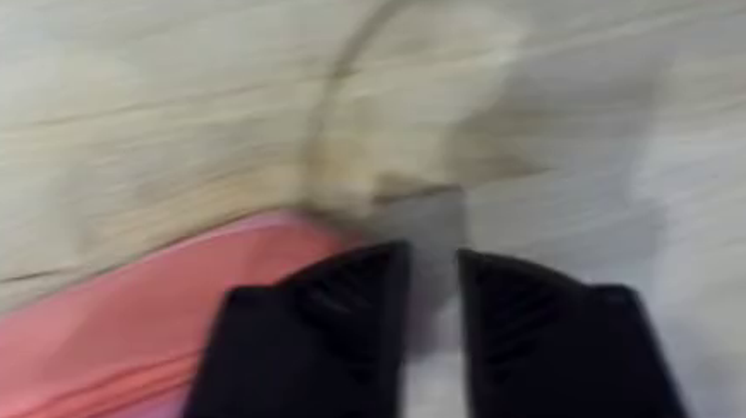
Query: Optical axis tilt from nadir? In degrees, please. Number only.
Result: 14
